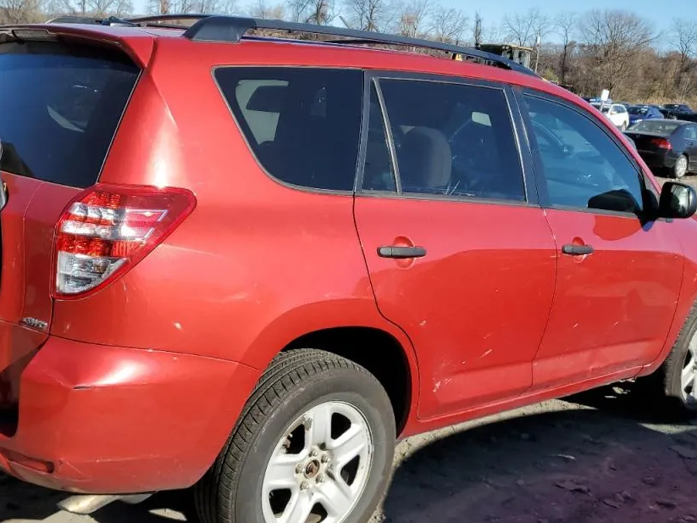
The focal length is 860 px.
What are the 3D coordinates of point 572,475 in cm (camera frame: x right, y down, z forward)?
(107, 103, 417)

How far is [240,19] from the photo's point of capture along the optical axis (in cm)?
306

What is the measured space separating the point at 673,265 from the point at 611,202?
585 millimetres

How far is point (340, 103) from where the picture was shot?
10.3 feet

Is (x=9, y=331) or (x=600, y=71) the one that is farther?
(x=600, y=71)

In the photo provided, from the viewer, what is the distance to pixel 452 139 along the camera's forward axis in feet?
11.6

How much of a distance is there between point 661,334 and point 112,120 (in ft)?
10.4

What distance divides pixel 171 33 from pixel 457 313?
1.48m

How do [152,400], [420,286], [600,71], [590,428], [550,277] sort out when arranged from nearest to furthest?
[152,400]
[420,286]
[550,277]
[590,428]
[600,71]

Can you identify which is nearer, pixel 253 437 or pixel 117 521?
pixel 253 437

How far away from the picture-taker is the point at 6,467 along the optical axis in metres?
2.56

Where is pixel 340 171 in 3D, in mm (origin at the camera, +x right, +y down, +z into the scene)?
(-31, -315, 3049)

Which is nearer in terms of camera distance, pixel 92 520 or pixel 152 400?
pixel 152 400

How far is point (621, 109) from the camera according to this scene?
37870 millimetres

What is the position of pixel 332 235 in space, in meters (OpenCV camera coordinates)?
(-0.06, -0.09, 2.90)

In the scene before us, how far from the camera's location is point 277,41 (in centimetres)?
311

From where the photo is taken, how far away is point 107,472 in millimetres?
2537

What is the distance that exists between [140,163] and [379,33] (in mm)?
1514

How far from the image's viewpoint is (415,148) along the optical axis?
3.34m

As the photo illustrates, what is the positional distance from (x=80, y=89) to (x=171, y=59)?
341 millimetres

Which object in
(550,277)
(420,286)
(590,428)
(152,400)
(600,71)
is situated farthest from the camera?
(600,71)

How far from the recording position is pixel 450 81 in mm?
3552

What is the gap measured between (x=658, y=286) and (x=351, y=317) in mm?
2148
